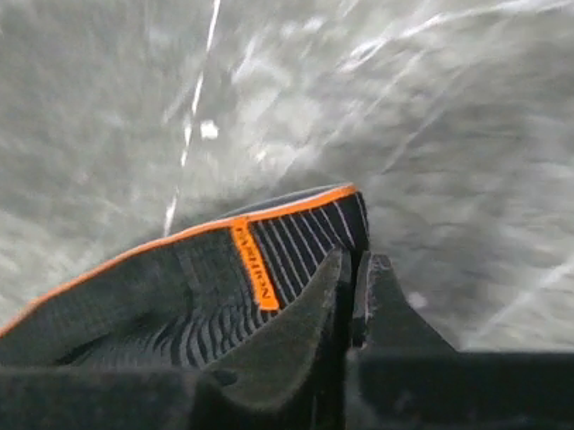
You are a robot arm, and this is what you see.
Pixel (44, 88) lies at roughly 0.30m from the camera.
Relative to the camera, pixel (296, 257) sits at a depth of 0.23m.
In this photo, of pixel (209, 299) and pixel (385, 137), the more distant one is pixel (209, 299).
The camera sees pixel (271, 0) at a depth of 0.24m.
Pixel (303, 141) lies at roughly 0.25m from the camera.
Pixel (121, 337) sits 0.32m from the camera.
